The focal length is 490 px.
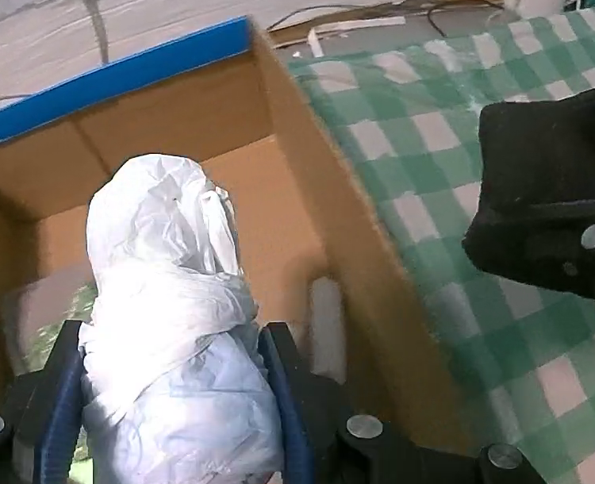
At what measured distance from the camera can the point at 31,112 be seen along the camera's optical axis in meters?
0.260

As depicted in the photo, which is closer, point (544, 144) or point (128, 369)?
point (128, 369)

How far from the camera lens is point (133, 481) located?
8.4cm

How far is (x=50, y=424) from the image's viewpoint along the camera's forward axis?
0.244 feet

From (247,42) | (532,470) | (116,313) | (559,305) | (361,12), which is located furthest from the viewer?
(361,12)

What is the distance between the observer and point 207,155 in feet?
1.150

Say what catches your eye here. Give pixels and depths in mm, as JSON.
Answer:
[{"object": "open cardboard box", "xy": [339, 180], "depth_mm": 221}]

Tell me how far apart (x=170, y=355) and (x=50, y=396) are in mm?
25

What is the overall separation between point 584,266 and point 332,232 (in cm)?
17.5

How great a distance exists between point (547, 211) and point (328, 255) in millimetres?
195

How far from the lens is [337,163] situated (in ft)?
0.702

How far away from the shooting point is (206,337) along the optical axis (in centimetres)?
9.7

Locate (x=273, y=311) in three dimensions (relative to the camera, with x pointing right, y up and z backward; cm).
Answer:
(-1.4, -4.3, -29.9)

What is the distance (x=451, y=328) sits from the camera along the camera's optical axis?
277mm

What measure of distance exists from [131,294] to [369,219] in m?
0.118

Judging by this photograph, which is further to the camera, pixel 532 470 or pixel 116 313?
pixel 116 313

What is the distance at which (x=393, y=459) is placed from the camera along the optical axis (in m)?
0.076

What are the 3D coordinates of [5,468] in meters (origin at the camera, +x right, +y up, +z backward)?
(-0.046, -0.040, -0.064)
